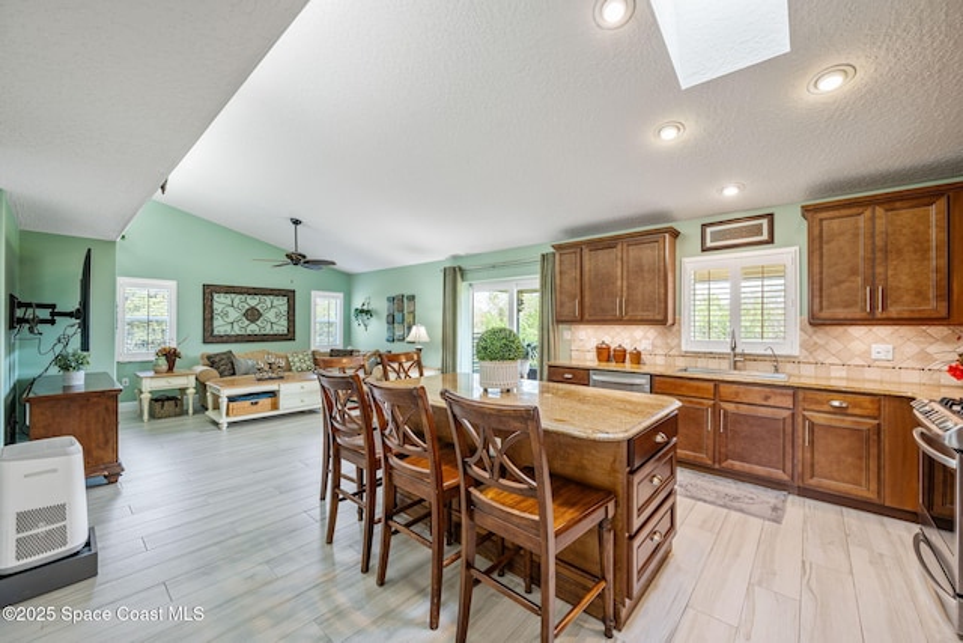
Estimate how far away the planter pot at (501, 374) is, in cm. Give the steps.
Opposite edges: (478, 376), (520, 376)
Actual size ≈ 24.9 cm
Apparent size = 520 - 478 = 42 px
Focal length ≈ 390 px
Depth = focal length * actual size / apparent size = 390 * 24.9 / 42 = 231.2 cm
